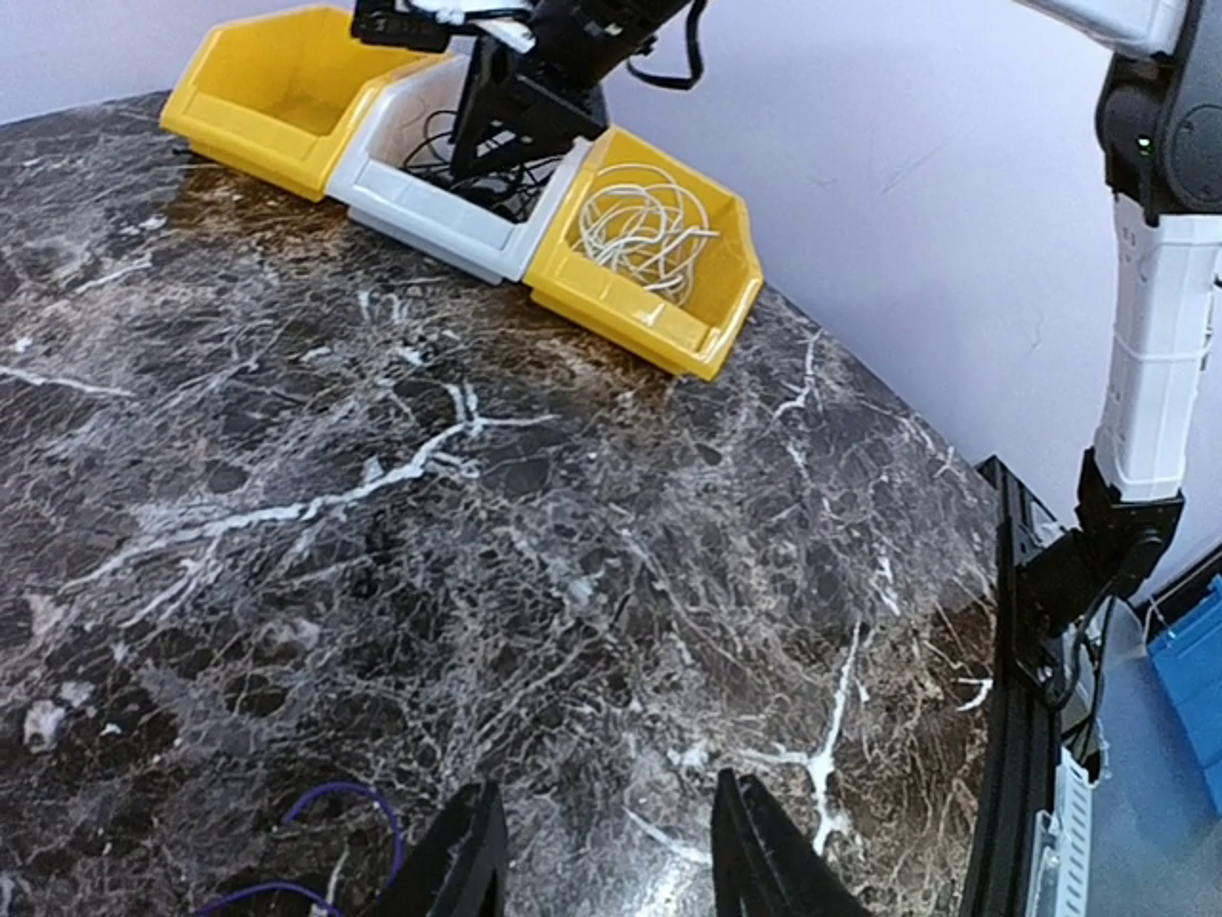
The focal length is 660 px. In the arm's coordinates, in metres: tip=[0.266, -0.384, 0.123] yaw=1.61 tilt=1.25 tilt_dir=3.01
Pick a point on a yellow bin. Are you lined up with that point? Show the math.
Yellow bin: at (690, 339)
Where the gripper would land if lowered vertically: (439, 885)
Error right in the image ≈ 0.090 m
Error up in the image ≈ 0.273 m
Image right, in the arm's axes = (cos(yaw), sin(yaw)) = (cos(1.61), sin(1.61)) = (-0.039, 0.999)
Image up, in the arm's axes = (-sin(yaw), cos(yaw)) = (-0.999, -0.039)
Move = error right × image right + error up × image up = 0.090 × (-0.039, 0.999) + 0.273 × (-0.999, -0.039) = (-0.276, 0.079) m
New position = tip + move = (0.266, -0.384) + (-0.276, 0.079) = (-0.010, -0.305) m
Distance to move = √((-0.276)² + 0.079²) = 0.287 m
Lined up (within 0.02 m)? 0.287 ≥ 0.02, so no
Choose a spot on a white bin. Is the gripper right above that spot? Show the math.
White bin: at (489, 247)
Where the gripper would land if lowered vertically: (439, 885)
Error right in the image ≈ -0.030 m (as if seen from straight overhead; perspective puts the point's pixel right of the landing spot)
Error up in the image ≈ 0.287 m
Image right, in the arm's axes = (cos(yaw), sin(yaw)) = (cos(1.61), sin(1.61)) = (-0.039, 0.999)
Image up, in the arm's axes = (-sin(yaw), cos(yaw)) = (-0.999, -0.039)
Move = error right × image right + error up × image up = -0.030 × (-0.039, 0.999) + 0.287 × (-0.999, -0.039) = (-0.286, -0.041) m
New position = tip + move = (0.266, -0.384) + (-0.286, -0.041) = (-0.020, -0.425) m
Distance to move = √((-0.286)² + (-0.041)²) = 0.289 m
Lined up (within 0.02 m)? 0.289 ≥ 0.02, so no
